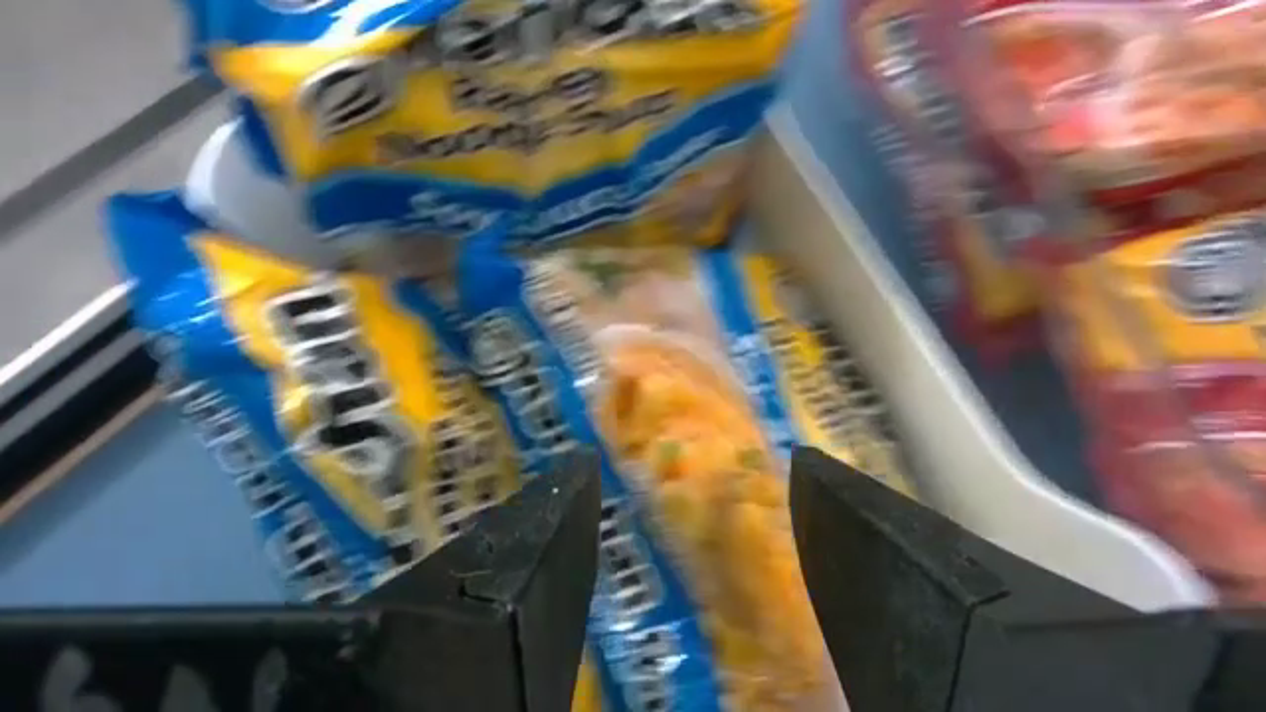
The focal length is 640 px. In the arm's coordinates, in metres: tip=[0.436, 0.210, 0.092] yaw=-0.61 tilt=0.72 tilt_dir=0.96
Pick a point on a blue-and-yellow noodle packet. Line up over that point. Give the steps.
Blue-and-yellow noodle packet: at (673, 396)
Where the gripper would land: (697, 475)
Gap right in the image ≈ -0.004 m
Gap up in the image ≈ 0.014 m
Image right, in the arm's axes = (cos(yaw), sin(yaw)) = (cos(-0.61), sin(-0.61)) = (0.820, -0.573)
Image up, in the arm's axes = (-sin(yaw), cos(yaw)) = (0.573, 0.820)
Move = gap right × image right + gap up × image up = -0.004 × (0.820, -0.573) + 0.014 × (0.573, 0.820) = (0.005, 0.014) m
Target = tip + move = (0.436, 0.210) + (0.005, 0.014) = (0.441, 0.224) m
Distance to move = √(0.005² + 0.014²) = 0.015 m
Lined up before moving (within 0.02 m)? 0.015 < 0.02, so yes
